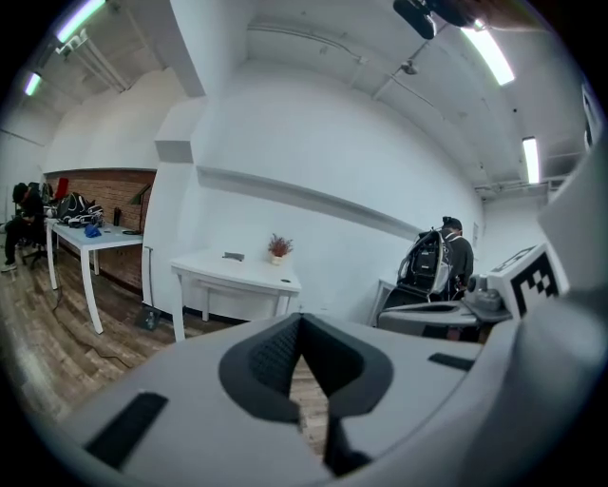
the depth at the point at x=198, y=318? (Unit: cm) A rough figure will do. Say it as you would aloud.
one hundred nineteen centimetres

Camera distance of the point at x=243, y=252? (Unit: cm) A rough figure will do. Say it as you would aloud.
one hundred twenty-nine centimetres

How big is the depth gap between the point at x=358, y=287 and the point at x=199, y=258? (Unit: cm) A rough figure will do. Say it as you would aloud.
seventy-one centimetres

